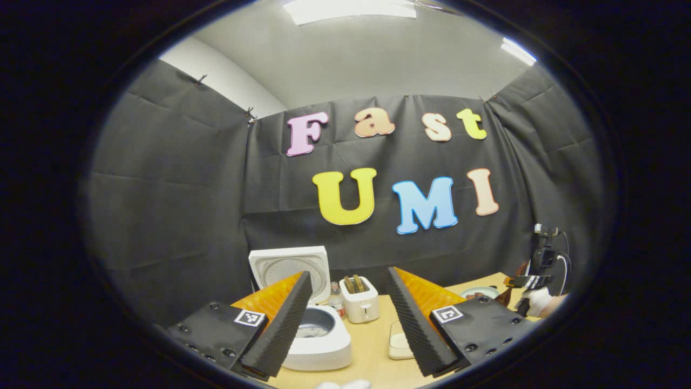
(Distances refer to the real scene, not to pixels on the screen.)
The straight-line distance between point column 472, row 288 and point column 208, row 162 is 163.7 cm.
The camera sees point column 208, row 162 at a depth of 75.4 cm.
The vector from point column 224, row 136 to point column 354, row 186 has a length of 94.4 cm.
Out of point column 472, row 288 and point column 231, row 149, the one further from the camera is point column 231, row 149.
